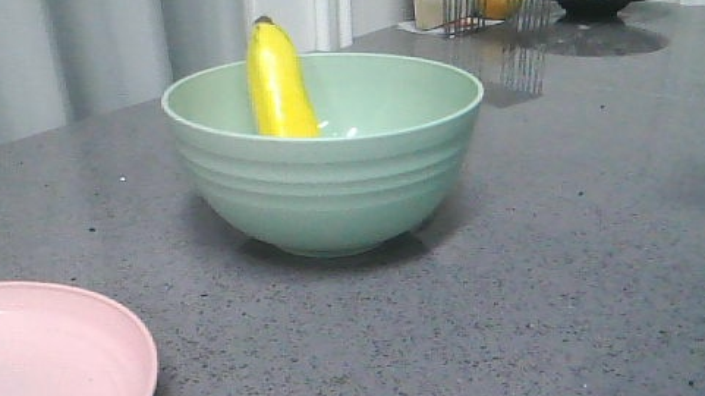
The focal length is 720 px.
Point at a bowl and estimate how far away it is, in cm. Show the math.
Location: (330, 195)
Endpoints: (181, 154), (463, 154)
Size in pixels = 463 − 181 = 282 px
Actual size ≈ 15.9 cm
Distance from the camera = focal length × actual size ÷ size in pixels = 720 × 15.9 ÷ 282 = 40.6 cm
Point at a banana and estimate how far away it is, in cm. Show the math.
Location: (285, 115)
Endpoints: (250, 85), (301, 73)
Size in pixels = √((301 − 250)² + (85 − 73)²) = 52 px
Actual size ≈ 3.7 cm
Distance from the camera = focal length × actual size ÷ size in pixels = 720 × 3.7 ÷ 52 = 51.2 cm
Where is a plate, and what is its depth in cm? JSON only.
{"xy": [21, 383], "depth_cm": 35.0}
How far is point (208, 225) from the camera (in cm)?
51.5
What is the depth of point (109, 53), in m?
0.77
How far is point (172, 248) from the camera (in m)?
0.48
